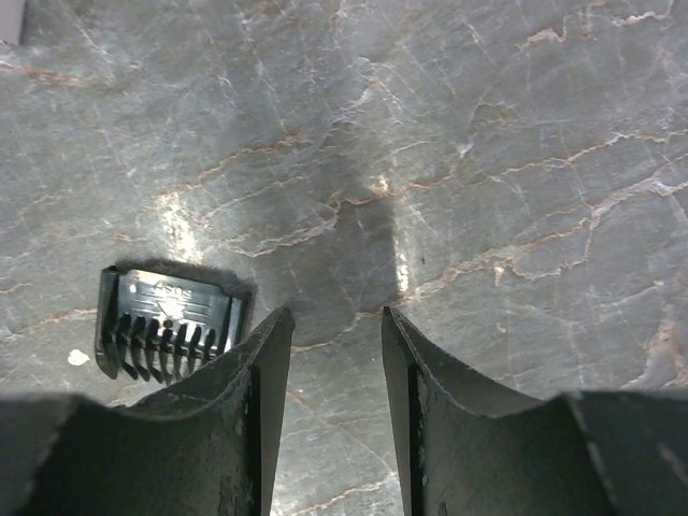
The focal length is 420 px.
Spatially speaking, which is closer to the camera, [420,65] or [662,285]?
[420,65]

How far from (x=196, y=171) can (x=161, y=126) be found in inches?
0.70

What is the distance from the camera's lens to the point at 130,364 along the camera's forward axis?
6.01 inches

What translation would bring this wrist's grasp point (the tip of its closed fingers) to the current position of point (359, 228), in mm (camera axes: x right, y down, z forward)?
(8, -31, -2)

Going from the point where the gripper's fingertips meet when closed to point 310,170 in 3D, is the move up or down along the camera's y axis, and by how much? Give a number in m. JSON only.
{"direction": "up", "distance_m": 0.051}

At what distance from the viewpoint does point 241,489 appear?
75 millimetres

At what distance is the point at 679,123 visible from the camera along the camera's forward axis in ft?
0.47

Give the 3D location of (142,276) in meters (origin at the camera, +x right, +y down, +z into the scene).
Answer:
(-0.070, 0.006, 0.146)

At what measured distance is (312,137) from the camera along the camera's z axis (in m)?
0.14

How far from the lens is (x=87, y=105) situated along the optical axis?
0.441 feet

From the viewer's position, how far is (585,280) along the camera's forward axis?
155 mm

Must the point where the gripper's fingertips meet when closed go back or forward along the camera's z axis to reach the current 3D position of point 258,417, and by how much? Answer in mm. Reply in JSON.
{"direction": "back", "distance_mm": 59}

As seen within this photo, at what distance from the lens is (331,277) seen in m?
0.15

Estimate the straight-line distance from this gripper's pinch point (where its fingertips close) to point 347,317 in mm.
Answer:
6

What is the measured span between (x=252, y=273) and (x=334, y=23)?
87 millimetres

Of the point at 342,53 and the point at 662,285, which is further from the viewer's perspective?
the point at 662,285

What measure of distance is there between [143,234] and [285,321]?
58mm

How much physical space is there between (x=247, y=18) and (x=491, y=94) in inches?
3.25

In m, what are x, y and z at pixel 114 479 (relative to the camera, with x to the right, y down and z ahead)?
(-0.022, 0.021, 0.040)

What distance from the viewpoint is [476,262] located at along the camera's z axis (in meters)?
0.15

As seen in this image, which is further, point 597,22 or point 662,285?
point 662,285

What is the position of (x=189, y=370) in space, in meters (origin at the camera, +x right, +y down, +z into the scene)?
(-0.055, 0.040, 0.150)

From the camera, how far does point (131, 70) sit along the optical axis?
0.13 meters

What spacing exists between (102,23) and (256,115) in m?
0.05

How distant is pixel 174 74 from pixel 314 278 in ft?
0.27
